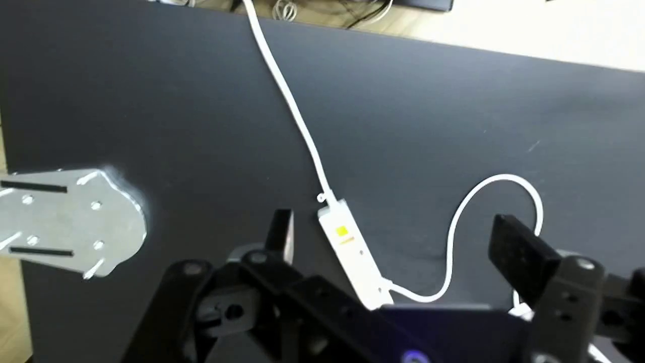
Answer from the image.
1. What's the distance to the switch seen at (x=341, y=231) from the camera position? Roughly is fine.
0.62 meters
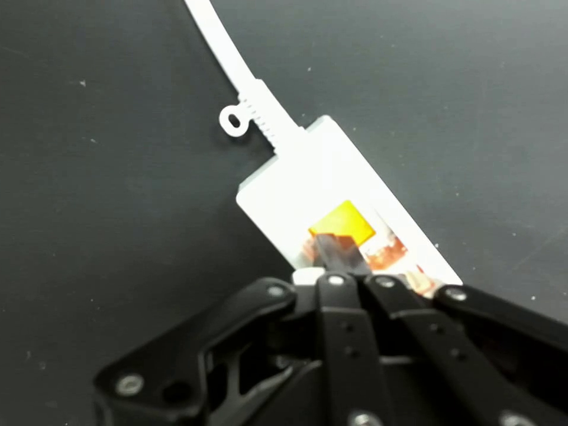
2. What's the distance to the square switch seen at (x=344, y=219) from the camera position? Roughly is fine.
0.19 meters
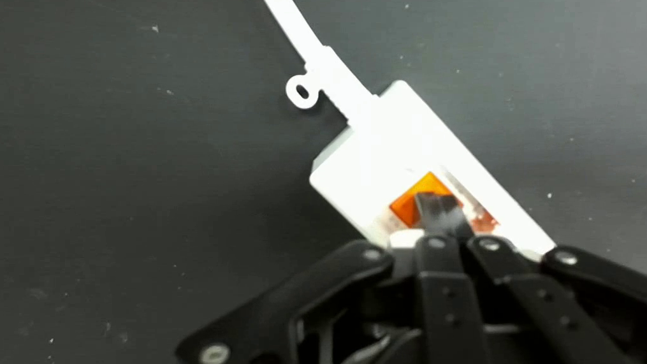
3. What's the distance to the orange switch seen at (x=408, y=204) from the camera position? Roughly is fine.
0.18 meters
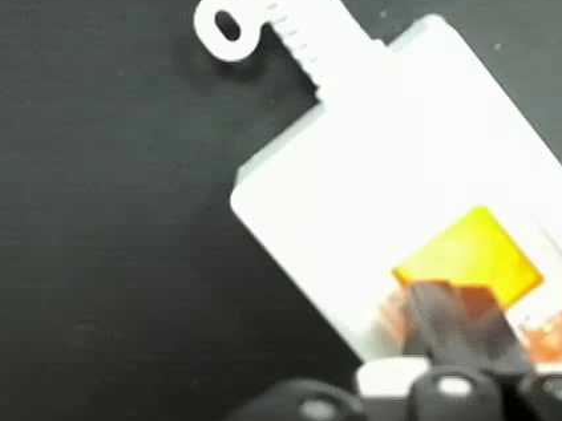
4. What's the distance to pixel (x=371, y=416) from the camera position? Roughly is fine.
0.13 meters
